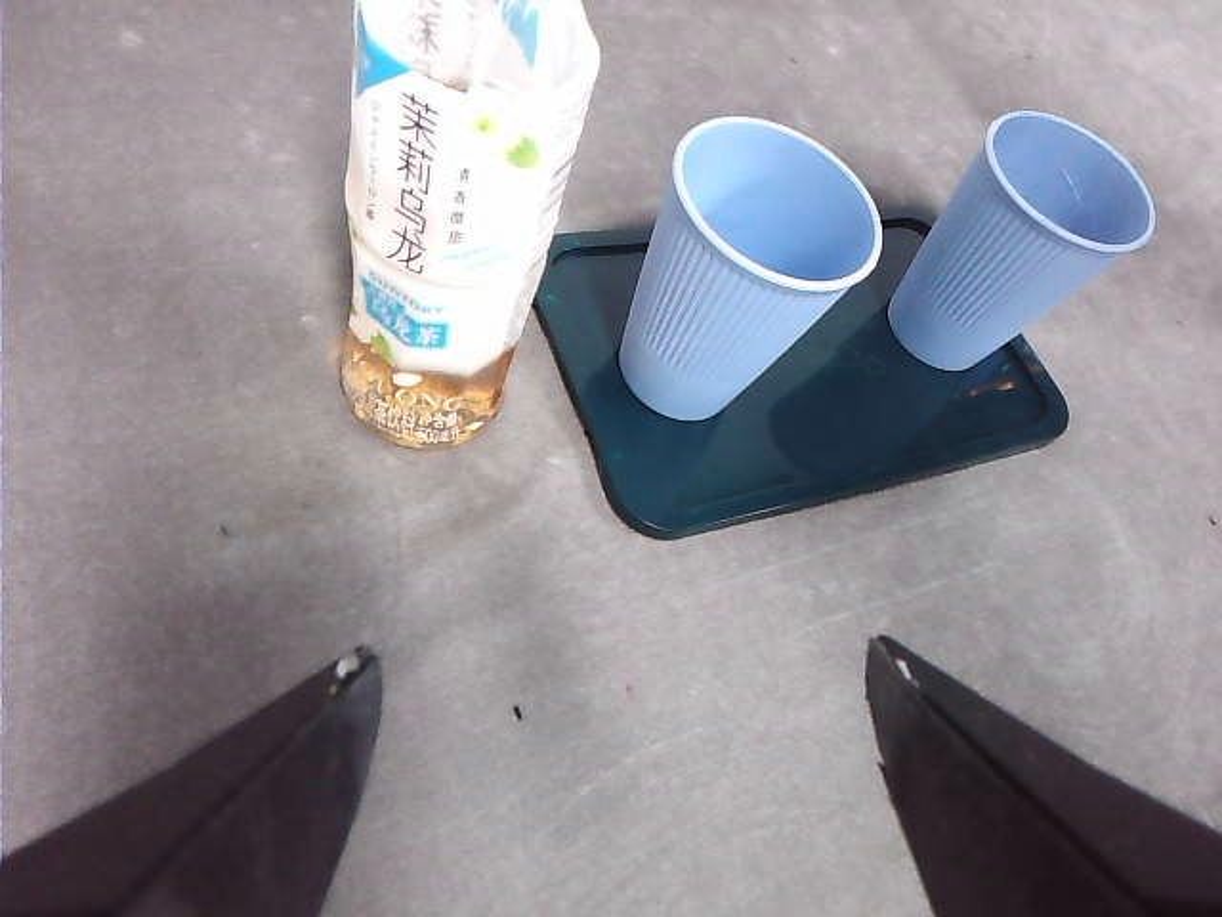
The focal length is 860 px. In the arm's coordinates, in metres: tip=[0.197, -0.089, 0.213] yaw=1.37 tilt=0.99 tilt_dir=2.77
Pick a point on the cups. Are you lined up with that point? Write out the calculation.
Cups: at (745, 266)
Spot straight below the gripper: (477, 894)
Gap right in the image ≈ 0.060 m
Gap up in the image ≈ 0.176 m
Image right, in the arm's axes = (cos(yaw), sin(yaw)) = (cos(1.37), sin(1.37)) = (0.199, 0.980)
Image up, in the arm's axes = (-sin(yaw), cos(yaw)) = (-0.980, 0.199)
Move = gap right × image right + gap up × image up = 0.060 × (0.199, 0.980) + 0.176 × (-0.980, 0.199) = (-0.161, 0.094) m
New position = tip + move = (0.197, -0.089) + (-0.161, 0.094) = (0.036, 0.005) m
Length of the move = √((-0.161)² + 0.094²) = 0.186 m
Lined up (within 0.02 m)? 0.186 ≥ 0.02, so no
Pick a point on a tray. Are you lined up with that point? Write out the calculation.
Tray: at (821, 440)
Spot straight below the gripper: (477, 894)
Gap right in the image ≈ 0.141 m
Gap up in the image ≈ 0.193 m
Image right, in the arm's axes = (cos(yaw), sin(yaw)) = (cos(1.37), sin(1.37)) = (0.199, 0.980)
Image up, in the arm's axes = (-sin(yaw), cos(yaw)) = (-0.980, 0.199)
Move = gap right × image right + gap up × image up = 0.141 × (0.199, 0.980) + 0.193 × (-0.980, 0.199) = (-0.161, 0.177) m
New position = tip + move = (0.197, -0.089) + (-0.161, 0.177) = (0.036, 0.088) m
Length of the move = √((-0.161)² + 0.177²) = 0.239 m
Lined up (within 0.02 m)? 0.239 ≥ 0.02, so no
